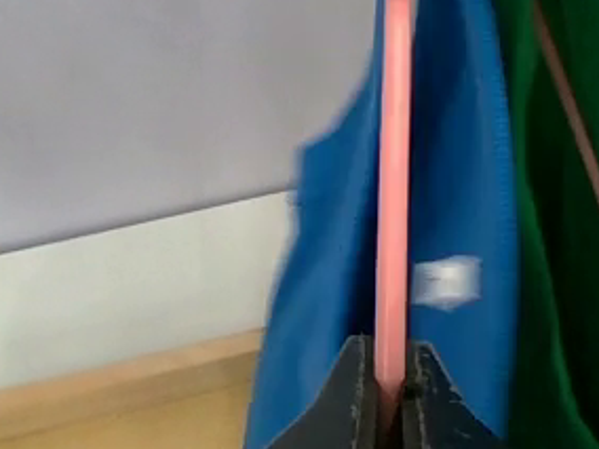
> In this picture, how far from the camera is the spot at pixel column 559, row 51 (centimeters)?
Roughly 22.9 cm.
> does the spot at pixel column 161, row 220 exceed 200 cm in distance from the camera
No.
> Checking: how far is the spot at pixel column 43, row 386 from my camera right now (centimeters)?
The depth is 55.2 cm.
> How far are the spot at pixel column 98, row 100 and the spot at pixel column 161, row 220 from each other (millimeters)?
Estimated: 144 mm.
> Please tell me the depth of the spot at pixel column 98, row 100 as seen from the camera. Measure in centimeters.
I'd estimate 55.4 cm.
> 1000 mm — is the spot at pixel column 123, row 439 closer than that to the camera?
Yes.
